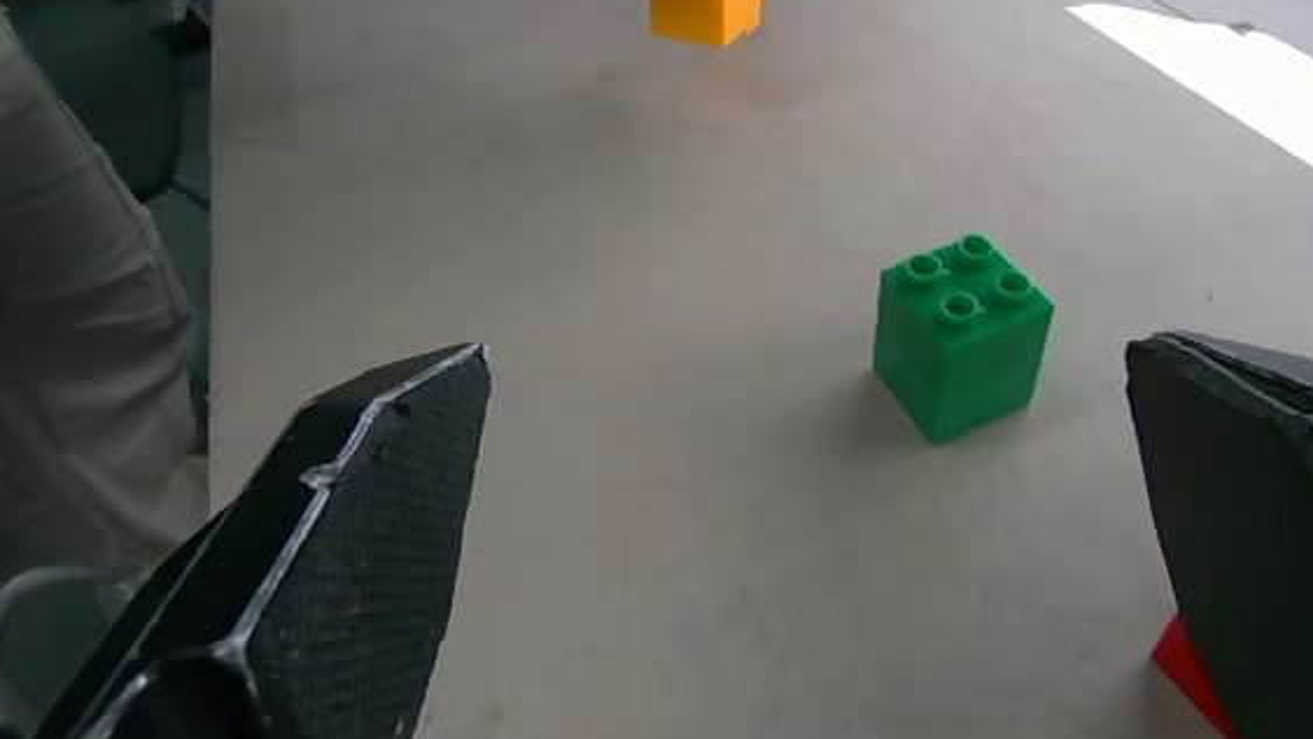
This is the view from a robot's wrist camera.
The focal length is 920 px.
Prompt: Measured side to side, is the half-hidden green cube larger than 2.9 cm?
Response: yes

